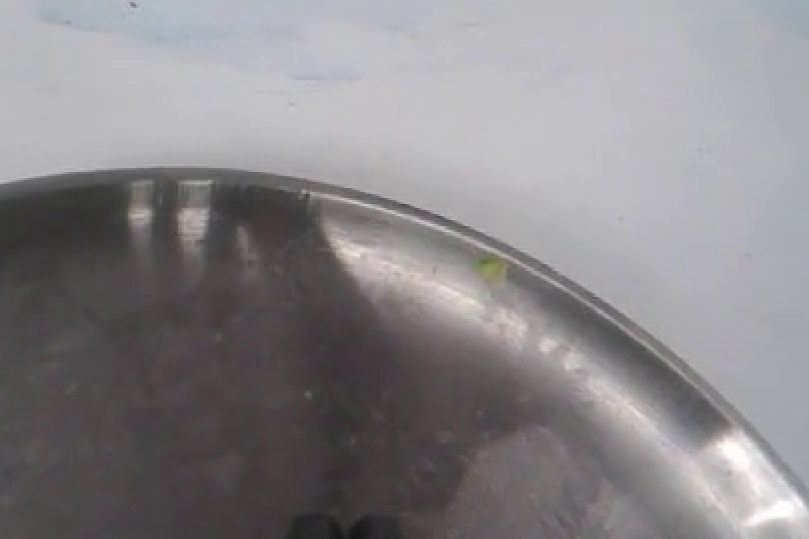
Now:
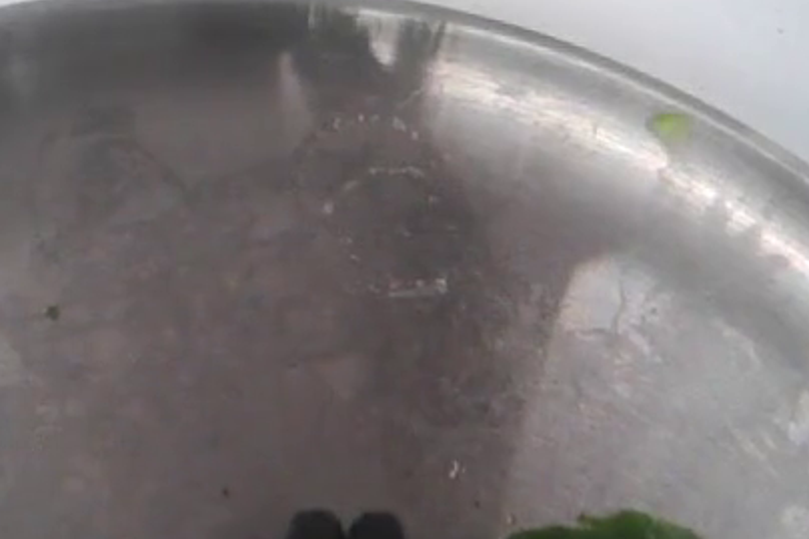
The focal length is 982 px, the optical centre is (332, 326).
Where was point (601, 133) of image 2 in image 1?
[439, 274]
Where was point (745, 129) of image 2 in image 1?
[551, 271]
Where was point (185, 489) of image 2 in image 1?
out of view
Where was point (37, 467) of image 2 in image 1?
out of view
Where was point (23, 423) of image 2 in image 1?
out of view
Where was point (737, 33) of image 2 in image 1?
[561, 189]
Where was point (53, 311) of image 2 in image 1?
out of view
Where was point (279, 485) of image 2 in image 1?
out of view
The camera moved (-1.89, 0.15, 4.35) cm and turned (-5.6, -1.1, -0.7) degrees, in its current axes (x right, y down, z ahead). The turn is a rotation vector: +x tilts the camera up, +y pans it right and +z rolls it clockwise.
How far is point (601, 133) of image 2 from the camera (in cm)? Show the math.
Same point in image 1: (439, 274)
Lens distortion: small
Corrected for the turn = (439, 274) rotated by (5.6, 1.1, 0.7) degrees = (461, 178)
Disparity in x = 461 − 601 = -140 px
Pixels from centre = 461 − 332 = 129 px
Depth = (focal length × move right − pixels from centre × move ahead) ÷ disparity = (982 × (-1.89) − 129 × 4.35) ÷ (-140) = (-1855.98 − 561.15) ÷ (-140) = -2417.13 ÷ (-140) = 17.3 cm
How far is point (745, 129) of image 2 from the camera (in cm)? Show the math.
Same point in image 1: (551, 271)
Lens distortion: small
Corrected for the turn = (551, 271) rotated by (5.6, 1.1, 0.7) degrees = (575, 176)
Disparity in x = 575 − 745 = -170 px
Pixels from centre = 575 − 332 = 243 px
Depth = (focal length × move right − pixels from centre × move ahead) ÷ disparity = (982 × (-1.89) − 243 × 4.35) ÷ (-170) = (-1855.98 − 1057.05) ÷ (-170) = -2913.03 ÷ (-170) = 17.1 cm
